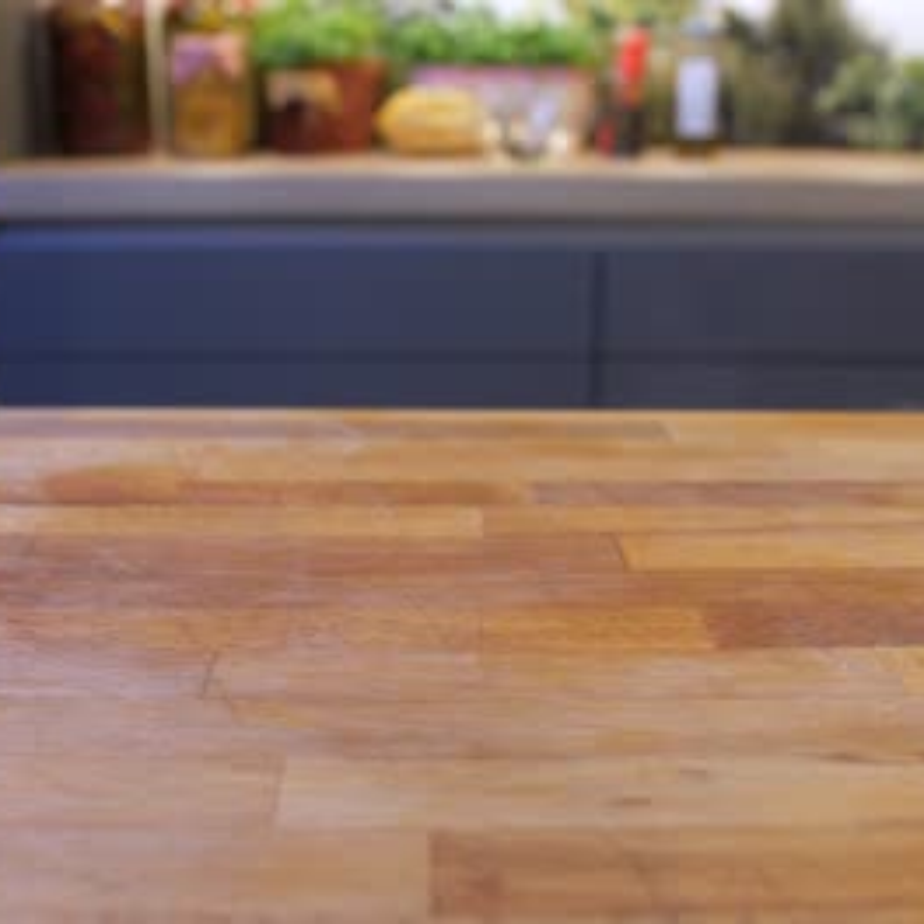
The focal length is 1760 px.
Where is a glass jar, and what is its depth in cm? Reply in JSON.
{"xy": [211, 92], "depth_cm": 257.5}
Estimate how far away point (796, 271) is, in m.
2.258
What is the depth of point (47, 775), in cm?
109.5
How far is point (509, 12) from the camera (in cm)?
276.6
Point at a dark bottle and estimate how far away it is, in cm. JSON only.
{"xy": [628, 96], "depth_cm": 253.9}
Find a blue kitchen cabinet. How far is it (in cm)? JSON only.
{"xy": [285, 320], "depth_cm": 228.5}
